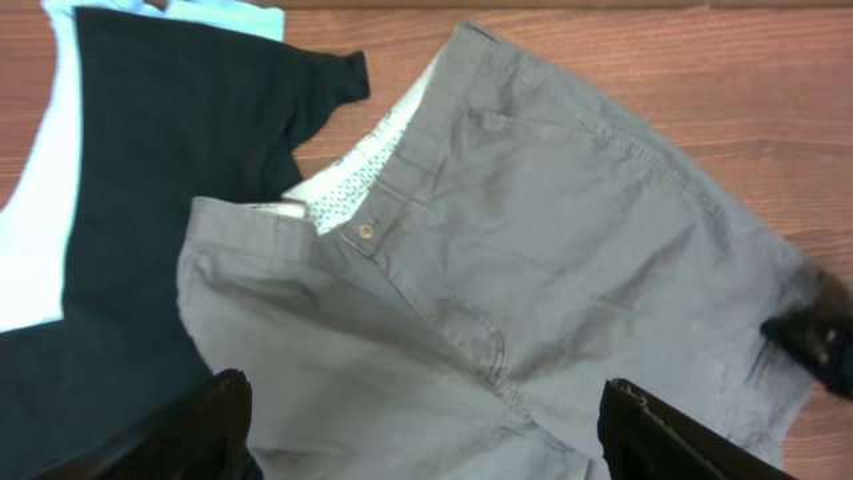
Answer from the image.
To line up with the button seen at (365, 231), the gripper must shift left.
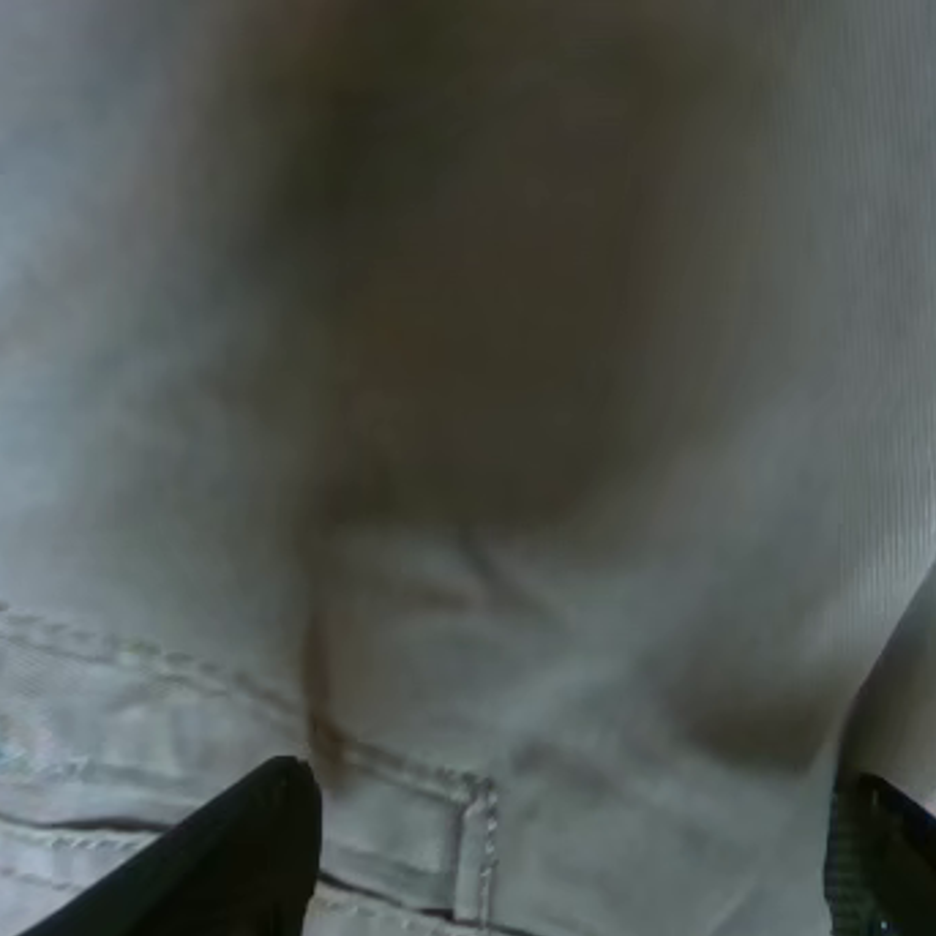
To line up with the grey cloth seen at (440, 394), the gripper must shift left.
